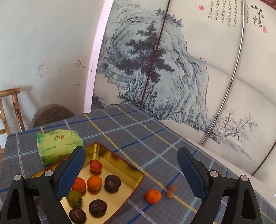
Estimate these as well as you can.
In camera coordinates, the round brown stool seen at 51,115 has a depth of 79.5 cm.
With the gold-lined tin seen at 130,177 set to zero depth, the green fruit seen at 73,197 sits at -13.4 cm.
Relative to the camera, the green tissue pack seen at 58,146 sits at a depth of 27.2 cm.
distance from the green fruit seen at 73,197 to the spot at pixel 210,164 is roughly 55.1 cm
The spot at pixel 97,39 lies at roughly 89.7 cm from the camera.
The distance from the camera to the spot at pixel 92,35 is 86.5 cm.
